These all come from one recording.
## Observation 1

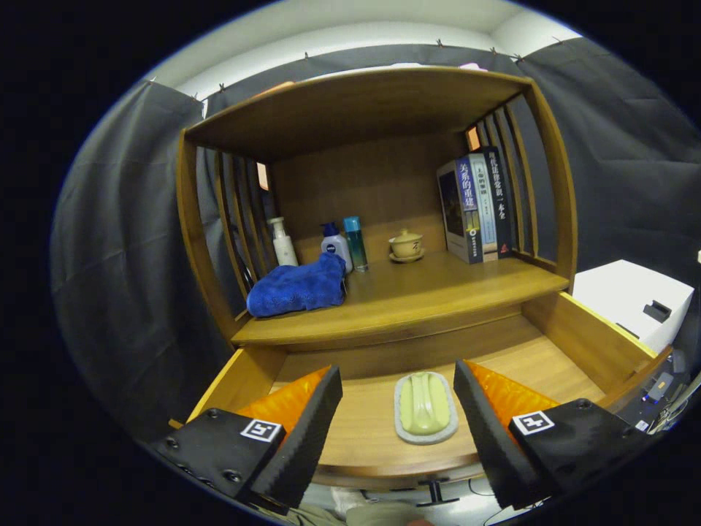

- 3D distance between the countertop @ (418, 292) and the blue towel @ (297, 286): 199mm
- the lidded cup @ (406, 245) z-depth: 541mm
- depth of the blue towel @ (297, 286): 377mm
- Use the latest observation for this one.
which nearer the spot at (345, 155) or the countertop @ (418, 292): the countertop @ (418, 292)
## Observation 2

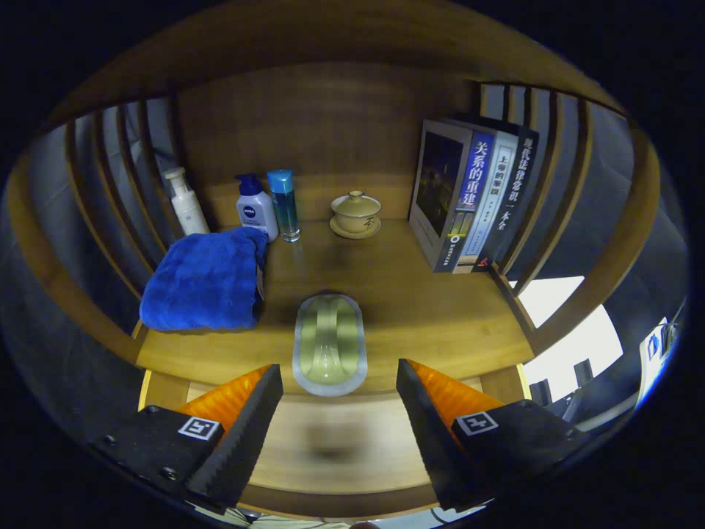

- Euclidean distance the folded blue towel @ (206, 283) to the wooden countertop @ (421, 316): 256mm
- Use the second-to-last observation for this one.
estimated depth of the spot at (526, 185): 315mm
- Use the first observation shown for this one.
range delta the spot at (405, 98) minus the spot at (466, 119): -100mm
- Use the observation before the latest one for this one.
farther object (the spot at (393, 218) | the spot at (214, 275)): the spot at (393, 218)
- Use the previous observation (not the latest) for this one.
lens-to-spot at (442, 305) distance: 307mm
